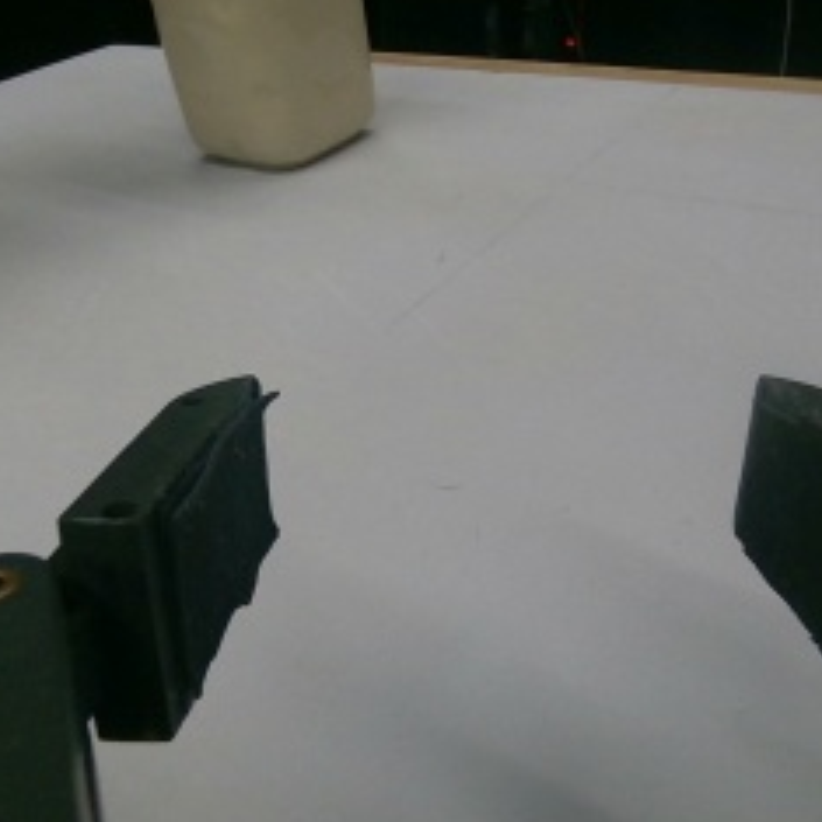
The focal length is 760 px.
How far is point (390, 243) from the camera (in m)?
0.30
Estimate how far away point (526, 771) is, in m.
0.14
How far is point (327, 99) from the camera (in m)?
0.37
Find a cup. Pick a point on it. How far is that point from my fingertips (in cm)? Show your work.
Where the fingertips would meet: at (502, 467), depth ≈ 11.2 cm
Cup: at (264, 71), depth ≈ 33.8 cm
Forward = object depth - fingertip depth = 33.8 - 11.2 = 22.6 cm
Right of the fingertips ≈ -8.8 cm
Down from the fingertips ≈ -16.0 cm
Total distance = √(forward² + right² + down²) = √(22.6² + (-8.8)² + (-16.0)²) = 29.1 cm
